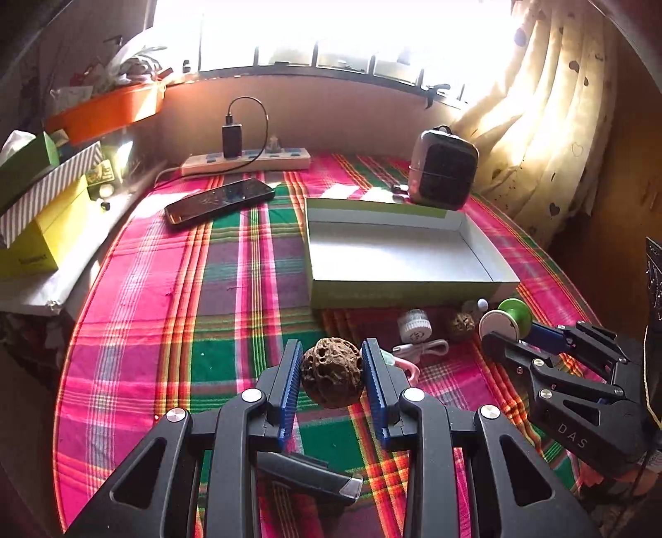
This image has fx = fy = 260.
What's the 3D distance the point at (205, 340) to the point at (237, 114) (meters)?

0.533 meters

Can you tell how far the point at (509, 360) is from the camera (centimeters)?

12.2 centimeters

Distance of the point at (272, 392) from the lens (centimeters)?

7.6 centimeters

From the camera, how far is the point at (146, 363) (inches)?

6.2 inches

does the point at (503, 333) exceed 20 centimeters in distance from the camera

no

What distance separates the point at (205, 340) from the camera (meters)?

0.183 meters

